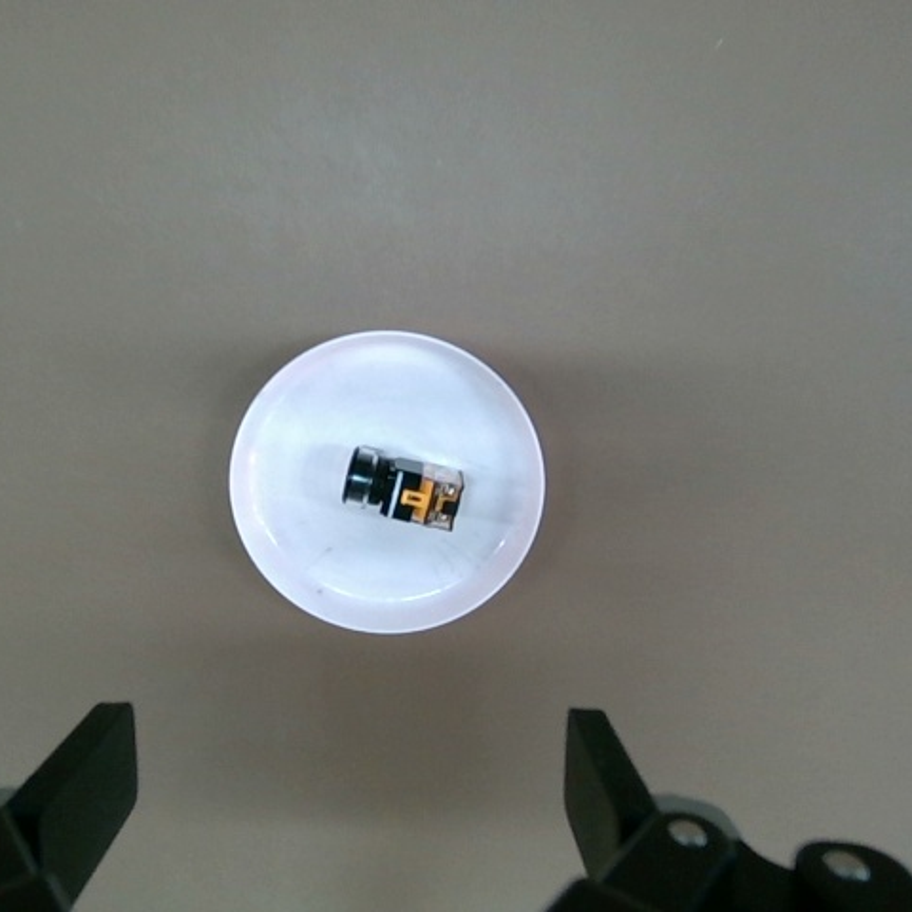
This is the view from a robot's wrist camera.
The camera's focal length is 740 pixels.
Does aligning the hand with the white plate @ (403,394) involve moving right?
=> yep
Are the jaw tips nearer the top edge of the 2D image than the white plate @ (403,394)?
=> nope
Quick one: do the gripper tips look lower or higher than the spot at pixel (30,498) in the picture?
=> lower
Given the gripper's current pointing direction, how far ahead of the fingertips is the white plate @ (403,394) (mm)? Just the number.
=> 279
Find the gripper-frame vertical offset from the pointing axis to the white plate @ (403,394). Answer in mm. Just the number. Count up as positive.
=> 66
